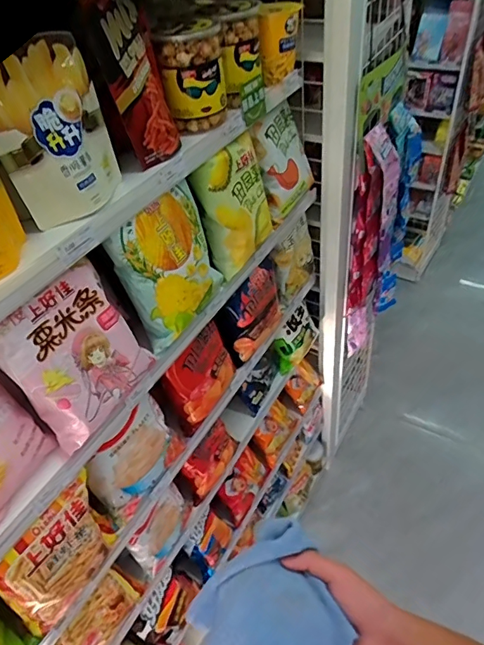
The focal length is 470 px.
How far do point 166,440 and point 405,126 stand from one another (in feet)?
2.773

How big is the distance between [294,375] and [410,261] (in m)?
1.399

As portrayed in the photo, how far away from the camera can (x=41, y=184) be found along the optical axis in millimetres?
505

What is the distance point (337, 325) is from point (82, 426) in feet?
2.786

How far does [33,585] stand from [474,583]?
4.636 feet

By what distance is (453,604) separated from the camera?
1452mm

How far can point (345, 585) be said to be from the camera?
18.60 inches

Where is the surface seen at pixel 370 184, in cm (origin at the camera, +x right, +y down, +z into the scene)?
(27.0, -29.0, 99.4)

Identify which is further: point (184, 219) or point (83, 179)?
point (184, 219)

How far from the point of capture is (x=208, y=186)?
0.689 metres

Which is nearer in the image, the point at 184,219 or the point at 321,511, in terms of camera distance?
the point at 184,219

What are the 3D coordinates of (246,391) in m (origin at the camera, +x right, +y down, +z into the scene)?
(0.011, 0.157, 1.083)

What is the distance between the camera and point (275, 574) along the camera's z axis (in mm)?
494

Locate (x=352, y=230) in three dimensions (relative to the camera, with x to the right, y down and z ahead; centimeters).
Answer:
(24.9, -20.6, 106.5)

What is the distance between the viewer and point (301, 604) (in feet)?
1.563

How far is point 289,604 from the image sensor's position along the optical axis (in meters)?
0.480

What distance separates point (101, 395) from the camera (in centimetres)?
56.6

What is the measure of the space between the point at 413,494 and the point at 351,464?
0.244m

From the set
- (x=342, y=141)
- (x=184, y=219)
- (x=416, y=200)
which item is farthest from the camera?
(x=416, y=200)

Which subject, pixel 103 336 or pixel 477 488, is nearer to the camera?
pixel 103 336

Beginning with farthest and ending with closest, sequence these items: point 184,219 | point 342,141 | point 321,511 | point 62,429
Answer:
point 321,511 → point 342,141 → point 184,219 → point 62,429

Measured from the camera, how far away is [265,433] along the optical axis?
119.7 centimetres

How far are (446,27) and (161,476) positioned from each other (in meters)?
1.848
